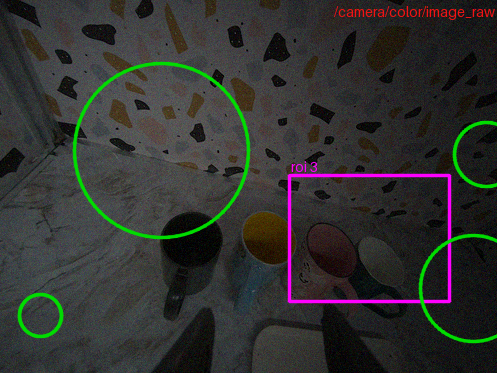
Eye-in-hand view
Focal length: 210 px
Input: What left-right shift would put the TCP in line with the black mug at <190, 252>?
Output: 0.133 meters to the left
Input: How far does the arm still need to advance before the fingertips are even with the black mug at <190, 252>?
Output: 0.229 meters
